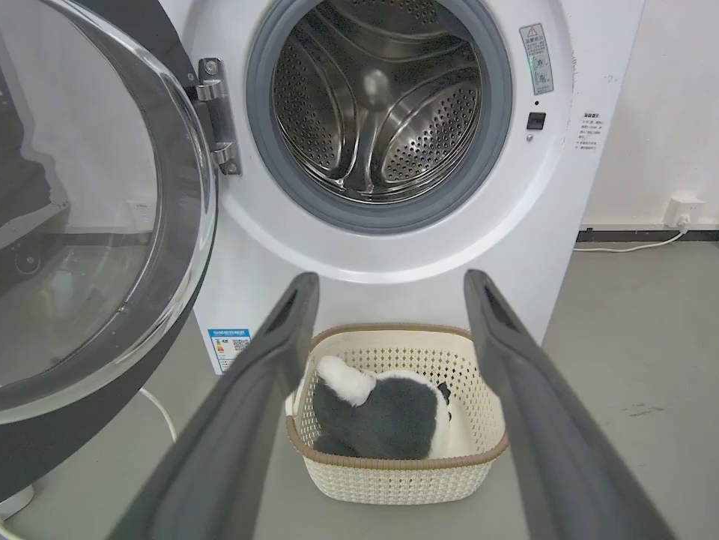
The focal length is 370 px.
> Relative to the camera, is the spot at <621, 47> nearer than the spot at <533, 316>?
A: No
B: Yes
B
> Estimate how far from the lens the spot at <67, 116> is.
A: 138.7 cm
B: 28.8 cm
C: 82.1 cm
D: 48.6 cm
B
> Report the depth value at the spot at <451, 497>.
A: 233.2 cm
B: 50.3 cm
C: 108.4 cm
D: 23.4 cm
B
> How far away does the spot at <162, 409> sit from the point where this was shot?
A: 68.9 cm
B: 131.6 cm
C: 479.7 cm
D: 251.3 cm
A
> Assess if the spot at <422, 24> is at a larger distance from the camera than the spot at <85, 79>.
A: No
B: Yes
B
